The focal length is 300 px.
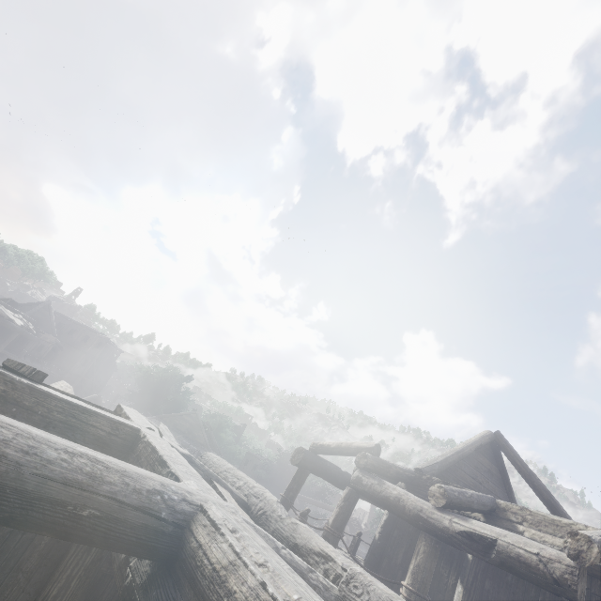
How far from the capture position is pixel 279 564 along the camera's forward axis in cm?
171

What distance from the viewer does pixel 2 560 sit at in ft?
10.7

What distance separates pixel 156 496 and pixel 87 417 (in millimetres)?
2492

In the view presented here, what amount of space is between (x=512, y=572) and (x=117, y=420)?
258 inches

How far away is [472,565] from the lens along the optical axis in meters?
6.78

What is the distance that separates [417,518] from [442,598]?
2.57m

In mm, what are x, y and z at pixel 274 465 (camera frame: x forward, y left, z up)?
(44344, 3811, -24320)

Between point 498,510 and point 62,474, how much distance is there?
919 cm

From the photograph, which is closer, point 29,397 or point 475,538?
point 29,397

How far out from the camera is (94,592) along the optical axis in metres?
5.21

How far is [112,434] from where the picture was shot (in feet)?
12.9

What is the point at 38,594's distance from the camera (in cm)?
339

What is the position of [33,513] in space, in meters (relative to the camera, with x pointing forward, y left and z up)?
(1.59, 1.41, -1.13)

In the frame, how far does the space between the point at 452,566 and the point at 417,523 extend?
226cm

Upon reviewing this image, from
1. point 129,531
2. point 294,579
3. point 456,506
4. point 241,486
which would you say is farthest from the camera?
point 456,506

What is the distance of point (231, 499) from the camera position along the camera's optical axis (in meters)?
4.26

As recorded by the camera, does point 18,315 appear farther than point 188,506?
Yes

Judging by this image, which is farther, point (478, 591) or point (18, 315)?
point (18, 315)

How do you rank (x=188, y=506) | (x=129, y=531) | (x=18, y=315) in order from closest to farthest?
(x=129, y=531), (x=188, y=506), (x=18, y=315)

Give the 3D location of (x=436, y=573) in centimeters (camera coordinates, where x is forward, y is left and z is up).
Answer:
(727, -328, -660)

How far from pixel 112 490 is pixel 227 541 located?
2.51 feet

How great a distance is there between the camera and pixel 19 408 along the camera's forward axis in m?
3.40

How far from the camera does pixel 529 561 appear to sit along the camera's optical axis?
473cm
